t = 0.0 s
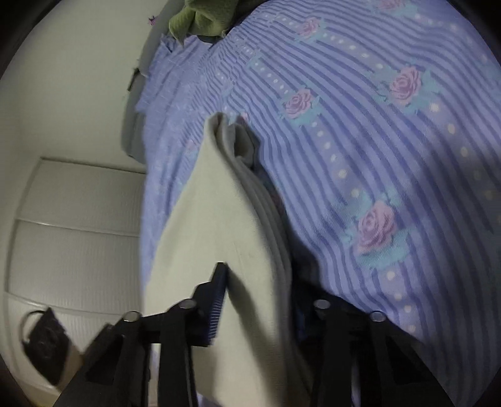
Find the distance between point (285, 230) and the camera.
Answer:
3.9 inches
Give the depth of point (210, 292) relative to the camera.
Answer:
3.4 inches
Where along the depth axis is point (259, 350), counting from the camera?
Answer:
3.4 inches
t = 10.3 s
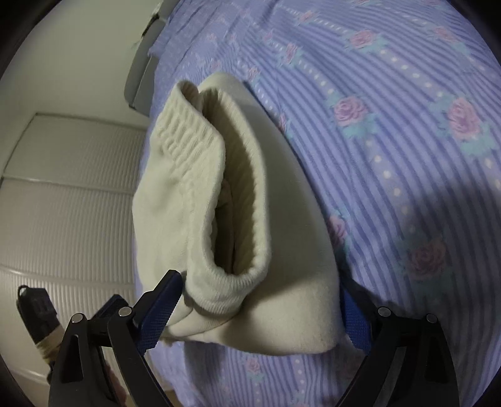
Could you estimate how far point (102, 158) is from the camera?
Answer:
57.9 inches
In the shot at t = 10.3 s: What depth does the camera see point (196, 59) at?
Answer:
11.9 inches
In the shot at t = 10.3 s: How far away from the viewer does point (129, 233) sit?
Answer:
57.3 inches
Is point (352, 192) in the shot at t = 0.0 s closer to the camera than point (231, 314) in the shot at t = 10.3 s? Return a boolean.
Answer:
true
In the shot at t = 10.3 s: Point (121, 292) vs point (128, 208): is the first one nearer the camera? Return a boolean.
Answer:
true
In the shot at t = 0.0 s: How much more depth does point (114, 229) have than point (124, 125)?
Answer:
9.6 inches
